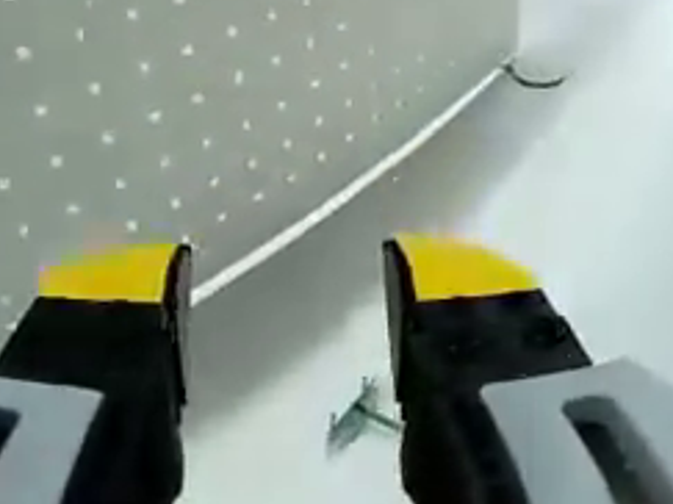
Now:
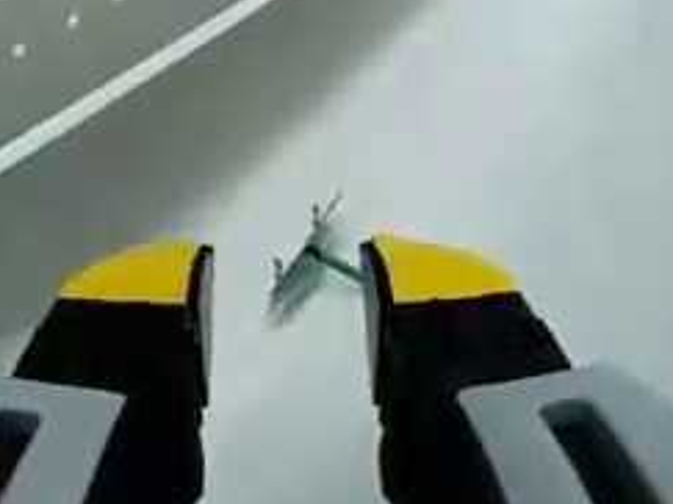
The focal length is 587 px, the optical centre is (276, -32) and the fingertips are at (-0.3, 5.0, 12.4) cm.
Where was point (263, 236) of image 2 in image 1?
[322, 396]
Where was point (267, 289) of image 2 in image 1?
[323, 435]
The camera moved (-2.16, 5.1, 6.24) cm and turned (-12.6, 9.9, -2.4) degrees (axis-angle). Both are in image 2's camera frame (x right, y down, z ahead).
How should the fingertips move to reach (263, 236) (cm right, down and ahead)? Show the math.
Match in image 1: (322, 396)
Lens distortion: too large to triangulate
Estimated depth ≈ 19.4 cm
Right of the camera ≈ -0.4 cm
Down from the camera ≈ 9.6 cm
From the fingertips = (right, down, depth) − fingertips = (-0.4, 9.6, 19.4) − (-0.3, 5.0, 12.4) = (-0.1, 4.6, 7.0) cm
Between the fingers? no
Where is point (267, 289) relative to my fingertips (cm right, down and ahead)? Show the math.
Match in image 1: (323, 435)
Lens distortion: too large to triangulate
Estimated depth ≈ 17.4 cm
Right of the camera ≈ -0.3 cm
Down from the camera ≈ 10.6 cm
From the fingertips = (right, down, depth) − fingertips = (-0.3, 10.6, 17.4) − (-0.3, 5.0, 12.4) = (0.0, 5.6, 5.0) cm
Between the fingers? no
